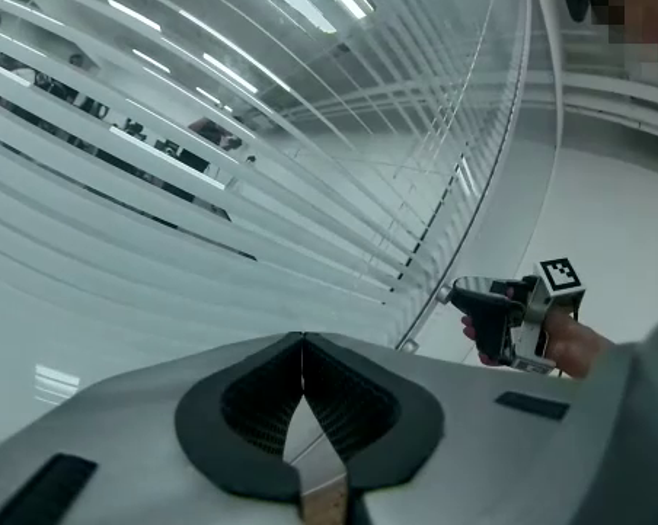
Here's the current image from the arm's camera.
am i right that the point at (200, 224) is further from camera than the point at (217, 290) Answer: Nope
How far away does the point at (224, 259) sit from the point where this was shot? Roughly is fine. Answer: 0.14 meters or so.
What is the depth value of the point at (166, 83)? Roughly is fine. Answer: Somewhere near 0.07 meters.
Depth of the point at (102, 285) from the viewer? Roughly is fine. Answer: Roughly 0.10 meters.
